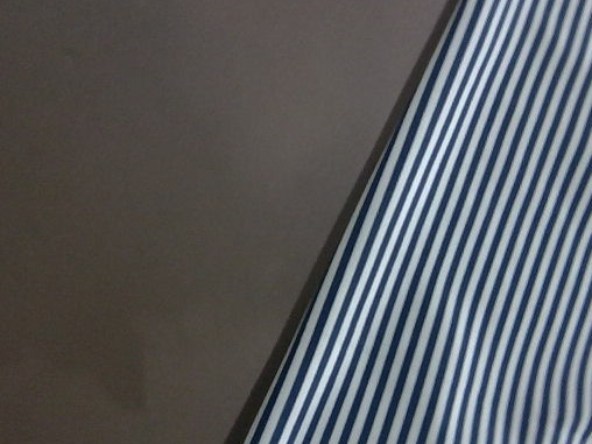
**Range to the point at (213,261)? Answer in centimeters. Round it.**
The depth is 19 centimeters.

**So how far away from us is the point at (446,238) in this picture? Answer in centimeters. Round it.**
20 centimeters.

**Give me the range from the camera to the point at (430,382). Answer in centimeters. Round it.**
20 centimeters from the camera.

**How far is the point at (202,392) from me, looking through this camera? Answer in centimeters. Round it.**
19 centimeters, roughly.

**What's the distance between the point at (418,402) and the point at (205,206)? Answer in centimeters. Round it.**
11 centimeters

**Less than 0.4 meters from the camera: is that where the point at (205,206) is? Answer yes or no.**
yes

